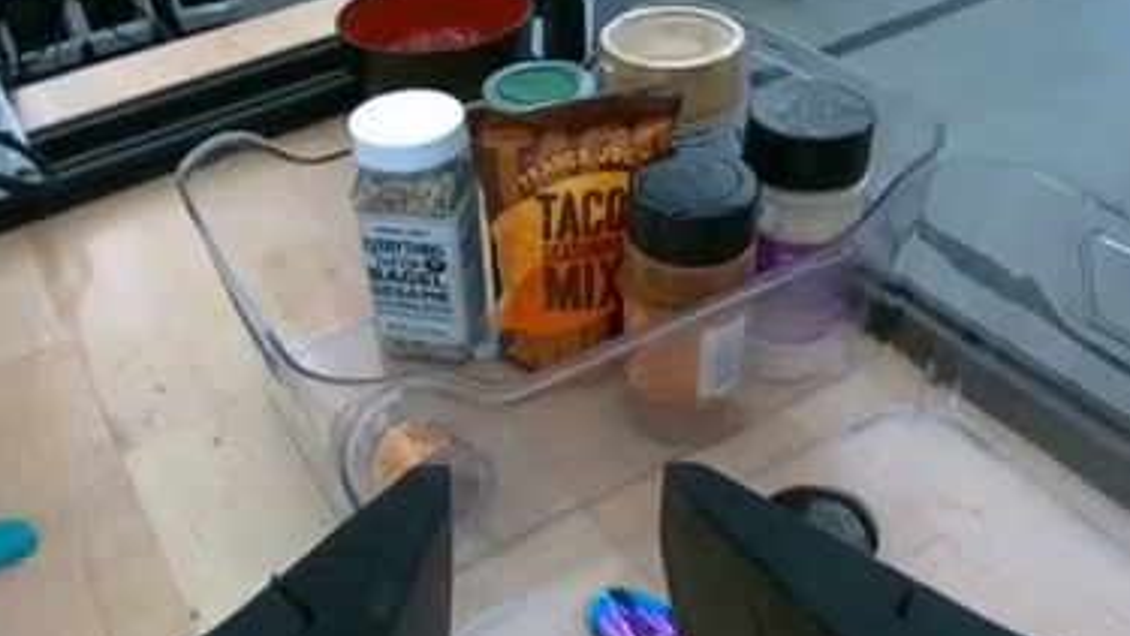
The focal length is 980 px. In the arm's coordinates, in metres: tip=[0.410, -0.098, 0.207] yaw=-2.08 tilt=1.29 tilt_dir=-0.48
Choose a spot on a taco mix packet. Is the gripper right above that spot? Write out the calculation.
Taco mix packet: at (558, 152)
Going straight down, the gripper lands: below the image
Offset right in the image ~ 0.016 m
Offset up in the image ~ 0.247 m
Image right, in the arm's axes = (cos(yaw), sin(yaw)) = (cos(-2.08), sin(-2.08)) = (-0.487, -0.873)
Image up, in the arm's axes = (-sin(yaw), cos(yaw)) = (0.873, -0.487)
Move = offset right * image right + offset up * image up = 0.016 * (-0.487, -0.873) + 0.247 * (0.873, -0.487) = (0.208, -0.134) m
New position = tip + move = (0.410, -0.098) + (0.208, -0.134) = (0.618, -0.232) m
Length of the move = sqrt(0.208**2 + (-0.134)**2) = 0.247 m
Lined up (within 0.02 m)? 0.247 >= 0.02, so no
